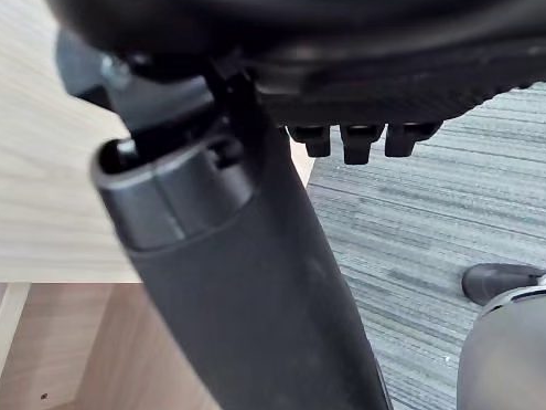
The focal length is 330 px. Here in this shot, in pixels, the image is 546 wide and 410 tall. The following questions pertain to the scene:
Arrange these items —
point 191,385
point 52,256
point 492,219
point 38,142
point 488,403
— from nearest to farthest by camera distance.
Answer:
1. point 488,403
2. point 38,142
3. point 52,256
4. point 492,219
5. point 191,385

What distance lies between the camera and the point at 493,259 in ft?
1.66

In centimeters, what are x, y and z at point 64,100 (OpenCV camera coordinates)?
(-15.1, -7.7, 25.9)

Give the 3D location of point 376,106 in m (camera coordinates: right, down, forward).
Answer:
(0.021, -0.020, 0.066)

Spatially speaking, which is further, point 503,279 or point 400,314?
point 400,314

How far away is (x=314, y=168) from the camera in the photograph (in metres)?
0.68

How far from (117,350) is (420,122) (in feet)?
2.75

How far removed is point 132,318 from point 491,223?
2.387 ft

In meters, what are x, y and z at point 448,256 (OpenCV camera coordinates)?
(0.296, 0.087, 0.537)

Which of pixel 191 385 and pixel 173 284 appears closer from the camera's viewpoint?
pixel 173 284

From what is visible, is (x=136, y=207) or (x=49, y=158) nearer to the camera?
(x=136, y=207)

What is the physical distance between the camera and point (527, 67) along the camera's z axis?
0.05 m

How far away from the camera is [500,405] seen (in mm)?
122

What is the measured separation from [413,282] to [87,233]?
1.596 ft

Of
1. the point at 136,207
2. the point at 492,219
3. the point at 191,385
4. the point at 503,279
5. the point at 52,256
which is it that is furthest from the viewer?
the point at 191,385

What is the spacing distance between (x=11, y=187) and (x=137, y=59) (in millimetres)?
254

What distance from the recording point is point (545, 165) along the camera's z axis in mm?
492

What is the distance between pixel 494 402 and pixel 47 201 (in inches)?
12.09

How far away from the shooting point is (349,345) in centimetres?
7.1

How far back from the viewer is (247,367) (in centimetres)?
6.3

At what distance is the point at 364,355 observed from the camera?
3.03 inches

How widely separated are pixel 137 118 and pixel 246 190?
20 mm

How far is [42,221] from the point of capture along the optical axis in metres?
0.27
